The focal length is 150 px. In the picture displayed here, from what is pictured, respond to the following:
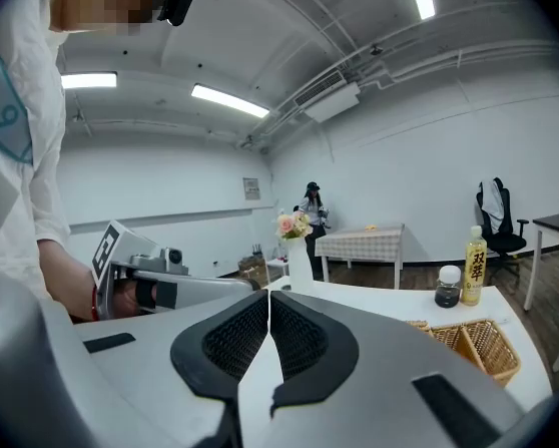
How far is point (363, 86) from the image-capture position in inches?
63.21

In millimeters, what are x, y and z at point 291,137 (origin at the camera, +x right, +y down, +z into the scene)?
(280, -1929, 3110)

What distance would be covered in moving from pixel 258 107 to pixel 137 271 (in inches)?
97.03

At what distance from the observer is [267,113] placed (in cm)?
204.4

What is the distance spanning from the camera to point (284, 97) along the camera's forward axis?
2.330 m

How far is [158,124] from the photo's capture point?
1.711 meters

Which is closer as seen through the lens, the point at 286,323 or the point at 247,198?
the point at 286,323

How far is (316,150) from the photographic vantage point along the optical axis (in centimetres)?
278.8

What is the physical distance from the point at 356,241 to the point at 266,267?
4.497 feet

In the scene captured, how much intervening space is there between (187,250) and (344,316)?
2.743 meters

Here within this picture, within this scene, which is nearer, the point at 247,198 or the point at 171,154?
the point at 171,154

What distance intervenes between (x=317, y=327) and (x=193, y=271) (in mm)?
2811

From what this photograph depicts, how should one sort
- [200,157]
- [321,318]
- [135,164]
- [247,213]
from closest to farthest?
[321,318]
[135,164]
[200,157]
[247,213]

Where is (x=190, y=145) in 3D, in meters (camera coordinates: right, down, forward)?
(-1.634, -1.444, 2.337)

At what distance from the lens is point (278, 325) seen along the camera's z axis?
9.3 cm

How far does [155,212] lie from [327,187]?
298.5 centimetres

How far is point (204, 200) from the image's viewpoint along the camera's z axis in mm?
2524

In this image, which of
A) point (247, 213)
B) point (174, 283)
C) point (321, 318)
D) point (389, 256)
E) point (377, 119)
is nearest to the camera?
point (321, 318)

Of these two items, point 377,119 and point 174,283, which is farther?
point 377,119

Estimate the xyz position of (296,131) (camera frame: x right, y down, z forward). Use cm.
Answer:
(38.8, -202.4, 301.1)

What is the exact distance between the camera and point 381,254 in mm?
1417

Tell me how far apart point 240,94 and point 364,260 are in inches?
140.97

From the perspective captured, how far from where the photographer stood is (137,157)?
1698 millimetres
